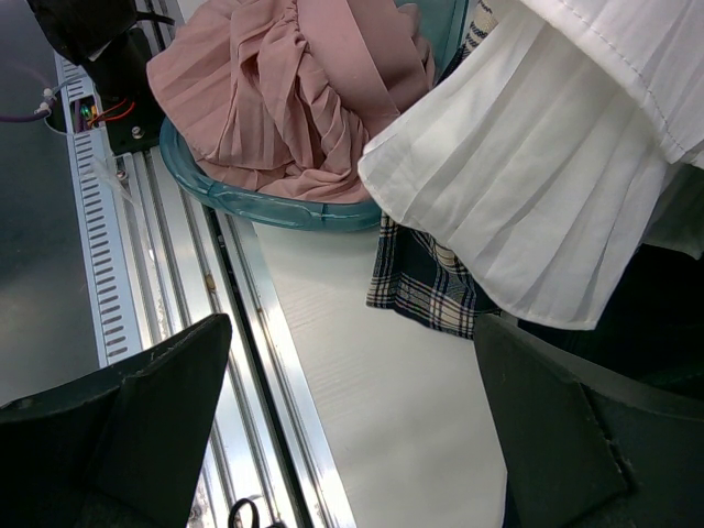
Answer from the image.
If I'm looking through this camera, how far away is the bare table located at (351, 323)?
39.6 cm
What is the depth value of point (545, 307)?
20.7 cm
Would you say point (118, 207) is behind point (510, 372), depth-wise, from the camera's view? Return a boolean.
True
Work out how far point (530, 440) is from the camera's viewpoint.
10.3 cm
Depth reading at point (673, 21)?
11.3 cm
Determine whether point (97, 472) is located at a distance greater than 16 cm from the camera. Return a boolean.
False
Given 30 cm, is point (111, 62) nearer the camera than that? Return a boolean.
False
